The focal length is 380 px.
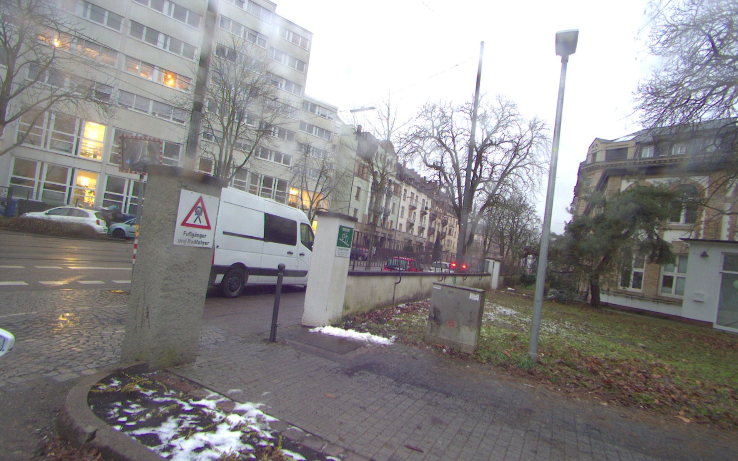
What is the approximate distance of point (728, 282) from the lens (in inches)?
705

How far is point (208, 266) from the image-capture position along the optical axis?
13.0 feet

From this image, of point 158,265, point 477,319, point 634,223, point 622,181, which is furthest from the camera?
point 622,181

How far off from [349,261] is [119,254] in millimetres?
11949

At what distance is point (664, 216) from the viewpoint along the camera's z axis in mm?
14780

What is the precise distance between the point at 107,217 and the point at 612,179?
32299 millimetres

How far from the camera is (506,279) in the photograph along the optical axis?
1030 inches

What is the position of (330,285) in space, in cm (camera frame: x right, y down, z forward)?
(-67, 72, 629)

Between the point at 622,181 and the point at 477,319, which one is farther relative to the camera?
the point at 622,181

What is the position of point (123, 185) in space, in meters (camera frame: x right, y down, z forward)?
(-22.65, -4.88, 34.69)

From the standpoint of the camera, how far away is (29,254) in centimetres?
1108

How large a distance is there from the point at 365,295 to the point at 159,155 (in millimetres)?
4702

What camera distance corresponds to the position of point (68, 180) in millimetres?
28947

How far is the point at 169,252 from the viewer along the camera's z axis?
141 inches

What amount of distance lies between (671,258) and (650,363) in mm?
12802

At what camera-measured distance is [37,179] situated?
2784 centimetres

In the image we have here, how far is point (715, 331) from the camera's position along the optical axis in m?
14.8

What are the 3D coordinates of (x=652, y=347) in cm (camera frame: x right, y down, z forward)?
(654, 238, 879)

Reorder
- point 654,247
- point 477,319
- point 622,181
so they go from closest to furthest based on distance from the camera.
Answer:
point 477,319, point 654,247, point 622,181

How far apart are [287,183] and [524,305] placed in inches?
1415

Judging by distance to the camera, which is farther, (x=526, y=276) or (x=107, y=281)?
(x=526, y=276)

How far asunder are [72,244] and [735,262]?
29.6 metres

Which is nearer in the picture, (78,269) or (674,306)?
(78,269)
